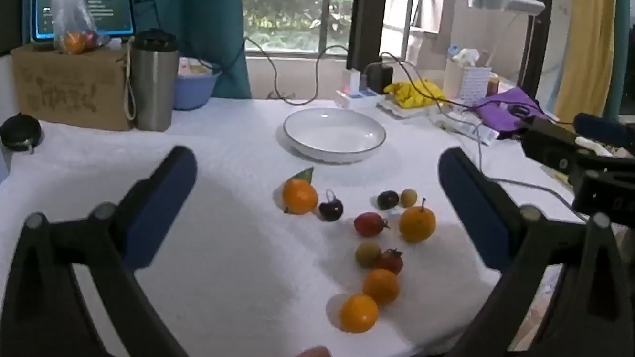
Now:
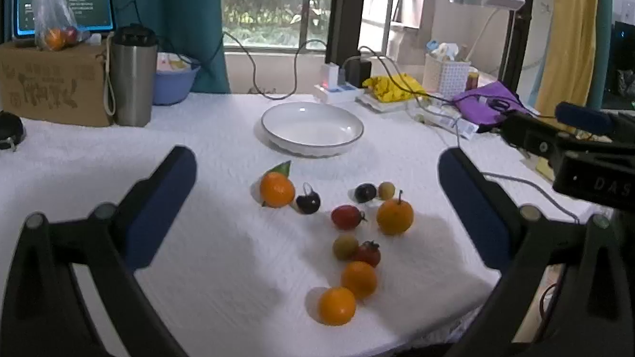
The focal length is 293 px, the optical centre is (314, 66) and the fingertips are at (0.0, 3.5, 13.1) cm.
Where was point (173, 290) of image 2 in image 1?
[194, 295]
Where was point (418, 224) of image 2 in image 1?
[439, 231]
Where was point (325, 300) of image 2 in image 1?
[347, 307]
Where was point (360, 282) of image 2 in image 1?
[382, 289]
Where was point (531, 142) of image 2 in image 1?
[551, 158]
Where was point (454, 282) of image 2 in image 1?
[474, 288]
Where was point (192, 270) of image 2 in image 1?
[214, 275]
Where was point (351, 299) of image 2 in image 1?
[373, 306]
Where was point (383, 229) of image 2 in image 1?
[405, 237]
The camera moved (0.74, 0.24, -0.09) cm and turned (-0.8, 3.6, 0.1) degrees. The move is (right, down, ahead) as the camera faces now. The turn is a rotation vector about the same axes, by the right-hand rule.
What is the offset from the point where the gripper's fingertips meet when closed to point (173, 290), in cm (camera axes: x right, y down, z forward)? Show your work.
In image 1: (194, 295)
Lens distortion: too large to triangulate
Depth ≈ 17.5 cm
Right of the camera ≈ -12.2 cm
Down from the camera ≈ 19.3 cm
From the fingertips = (right, down, depth) - fingertips = (-12.2, 19.3, 17.5) - (0.0, 3.5, 13.1) = (-12.2, 15.8, 4.4) cm
Is that point where the fingertips would close? no
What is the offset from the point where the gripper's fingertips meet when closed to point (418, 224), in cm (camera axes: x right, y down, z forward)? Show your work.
In image 1: (439, 231)
Lens distortion: too large to triangulate
Depth ≈ 30.0 cm
Right of the camera ≈ 12.5 cm
Down from the camera ≈ 19.0 cm
From the fingertips = (right, down, depth) - fingertips = (12.5, 19.0, 30.0) - (0.0, 3.5, 13.1) = (12.5, 15.5, 16.9) cm
Is that point where the fingertips would close? no
